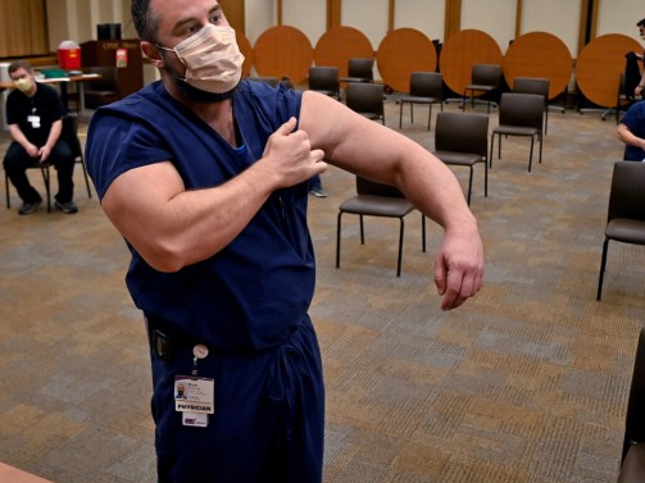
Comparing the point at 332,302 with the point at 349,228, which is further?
the point at 349,228

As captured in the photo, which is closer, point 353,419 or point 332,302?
point 353,419

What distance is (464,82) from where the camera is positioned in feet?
40.2

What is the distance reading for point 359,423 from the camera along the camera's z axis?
328cm

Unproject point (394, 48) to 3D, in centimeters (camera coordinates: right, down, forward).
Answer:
(113, -307, 1253)

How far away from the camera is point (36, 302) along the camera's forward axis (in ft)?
14.8

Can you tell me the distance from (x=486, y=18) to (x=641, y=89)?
3.85 meters

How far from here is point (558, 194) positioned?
710 cm

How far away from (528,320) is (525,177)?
3615 millimetres

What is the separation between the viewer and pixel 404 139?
5.34 feet

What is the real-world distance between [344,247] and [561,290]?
1491 millimetres

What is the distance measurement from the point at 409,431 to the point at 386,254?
2.30 metres

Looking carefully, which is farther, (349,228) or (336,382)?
(349,228)

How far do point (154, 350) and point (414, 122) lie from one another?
31.0ft

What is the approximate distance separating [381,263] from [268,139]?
3744 mm

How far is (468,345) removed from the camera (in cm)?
403

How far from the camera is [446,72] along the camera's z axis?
12319mm

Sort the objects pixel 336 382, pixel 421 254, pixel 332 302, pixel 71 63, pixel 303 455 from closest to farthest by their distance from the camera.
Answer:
pixel 303 455 → pixel 336 382 → pixel 332 302 → pixel 421 254 → pixel 71 63

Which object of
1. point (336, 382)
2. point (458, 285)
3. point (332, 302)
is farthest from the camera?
point (332, 302)

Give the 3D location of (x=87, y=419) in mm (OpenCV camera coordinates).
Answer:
(-986, 750, 3261)

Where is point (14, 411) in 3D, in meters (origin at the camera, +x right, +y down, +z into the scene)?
(-1.32, 0.73, 3.32)

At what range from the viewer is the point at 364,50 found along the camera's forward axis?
1267 centimetres

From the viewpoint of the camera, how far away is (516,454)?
3091 millimetres
